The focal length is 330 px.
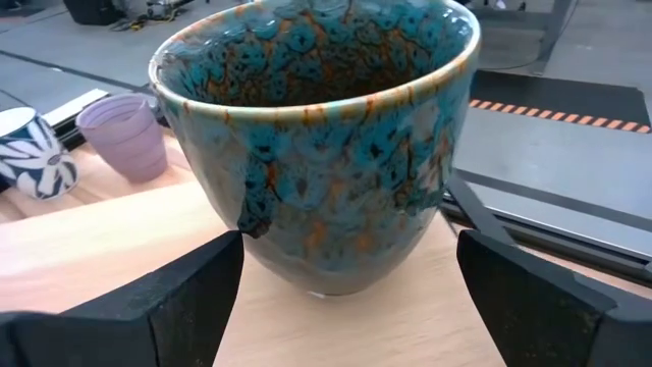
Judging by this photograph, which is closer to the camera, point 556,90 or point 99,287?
point 99,287

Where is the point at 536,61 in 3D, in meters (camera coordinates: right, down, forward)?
(1.393, -0.807, 2.136)

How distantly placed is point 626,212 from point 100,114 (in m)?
1.854

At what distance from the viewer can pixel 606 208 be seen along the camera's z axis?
1412mm

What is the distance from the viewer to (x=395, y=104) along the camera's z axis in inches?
2.99

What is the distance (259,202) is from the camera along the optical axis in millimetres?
93

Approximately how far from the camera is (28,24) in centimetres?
410.0

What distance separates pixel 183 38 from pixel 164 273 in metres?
0.094

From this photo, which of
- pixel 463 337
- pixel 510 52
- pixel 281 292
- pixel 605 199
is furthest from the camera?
pixel 510 52

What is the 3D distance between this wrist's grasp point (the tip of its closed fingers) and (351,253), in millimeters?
4

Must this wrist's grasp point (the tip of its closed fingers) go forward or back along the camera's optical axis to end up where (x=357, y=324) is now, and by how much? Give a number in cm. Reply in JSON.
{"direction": "forward", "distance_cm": 4.8}

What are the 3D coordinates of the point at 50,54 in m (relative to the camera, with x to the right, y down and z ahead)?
(-2.758, -1.327, 3.318)

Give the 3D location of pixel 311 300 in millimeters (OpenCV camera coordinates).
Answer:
(-6, 59, 169)

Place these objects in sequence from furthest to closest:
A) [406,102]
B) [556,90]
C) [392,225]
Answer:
1. [556,90]
2. [392,225]
3. [406,102]

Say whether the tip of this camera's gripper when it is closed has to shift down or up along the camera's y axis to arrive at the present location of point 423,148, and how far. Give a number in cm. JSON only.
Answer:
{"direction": "up", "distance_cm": 2.8}

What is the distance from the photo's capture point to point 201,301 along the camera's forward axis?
0.076 m

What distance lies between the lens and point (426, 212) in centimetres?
11.2

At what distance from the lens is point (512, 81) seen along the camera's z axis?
2139mm

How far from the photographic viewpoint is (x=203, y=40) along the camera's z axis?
0.133 metres

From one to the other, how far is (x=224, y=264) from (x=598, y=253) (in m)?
0.362

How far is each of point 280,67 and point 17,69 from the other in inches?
165.84

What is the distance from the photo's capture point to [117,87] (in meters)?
2.621

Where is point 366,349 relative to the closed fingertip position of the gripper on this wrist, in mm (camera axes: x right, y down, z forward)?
(9, 55, 40)

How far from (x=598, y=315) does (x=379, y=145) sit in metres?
0.053

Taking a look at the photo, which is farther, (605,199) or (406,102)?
(605,199)

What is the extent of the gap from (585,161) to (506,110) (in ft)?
1.748

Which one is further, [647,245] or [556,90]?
[556,90]
